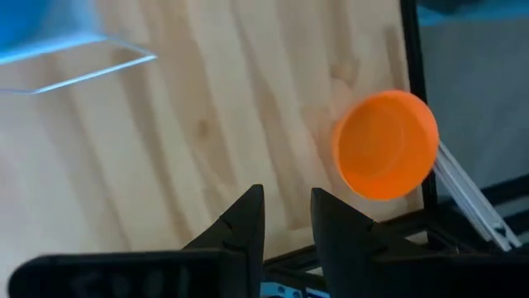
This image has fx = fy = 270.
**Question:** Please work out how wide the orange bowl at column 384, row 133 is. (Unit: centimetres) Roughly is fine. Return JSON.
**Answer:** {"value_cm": 12}

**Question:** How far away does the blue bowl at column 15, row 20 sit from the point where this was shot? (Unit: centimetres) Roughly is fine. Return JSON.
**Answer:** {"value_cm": 25}

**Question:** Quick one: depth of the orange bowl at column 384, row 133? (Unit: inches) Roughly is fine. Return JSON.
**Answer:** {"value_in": 13}

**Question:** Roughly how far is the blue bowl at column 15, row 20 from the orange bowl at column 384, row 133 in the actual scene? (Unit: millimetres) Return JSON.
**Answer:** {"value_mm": 397}

